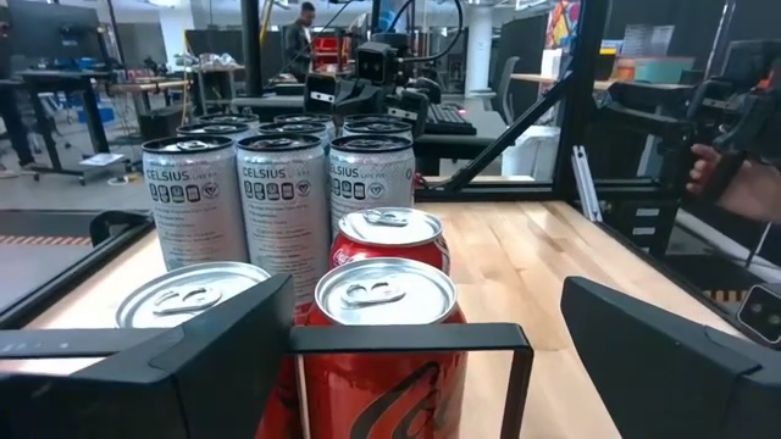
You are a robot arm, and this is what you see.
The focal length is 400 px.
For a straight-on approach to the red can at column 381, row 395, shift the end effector 14 mm to the left and 41 mm down.
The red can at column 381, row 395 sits 128 mm from the camera.
